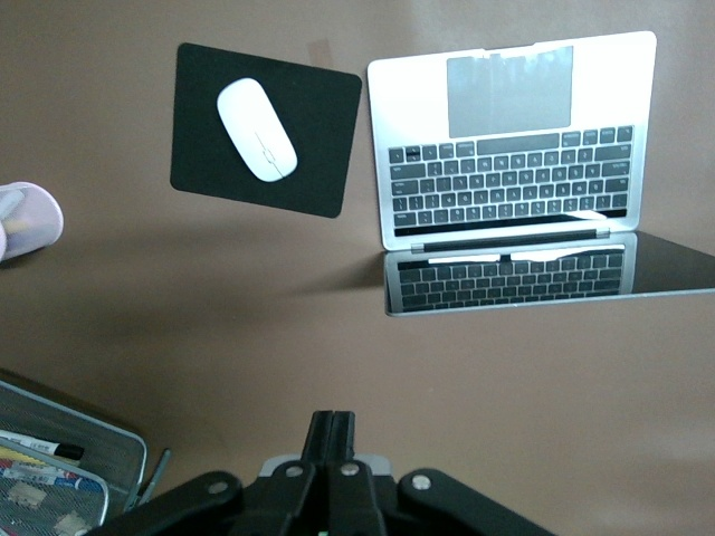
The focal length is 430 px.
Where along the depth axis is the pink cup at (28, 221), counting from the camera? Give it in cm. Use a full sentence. The pink cup at (28, 221) sits 48.4 cm from the camera.
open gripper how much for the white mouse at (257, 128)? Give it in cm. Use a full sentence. The breadth of the white mouse at (257, 128) is about 5.7 cm.
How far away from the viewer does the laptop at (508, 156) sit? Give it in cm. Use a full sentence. The camera is separated from the laptop at (508, 156) by 48.5 cm.
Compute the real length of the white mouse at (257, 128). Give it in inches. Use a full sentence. Physically, the white mouse at (257, 128) is about 4.4 in in length.
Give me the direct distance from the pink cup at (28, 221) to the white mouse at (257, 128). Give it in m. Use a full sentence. The real-world distance between the pink cup at (28, 221) and the white mouse at (257, 128) is approximately 0.281 m.
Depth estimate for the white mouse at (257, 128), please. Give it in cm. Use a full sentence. From the viewpoint of this photo, the white mouse at (257, 128) is 46.9 cm away.
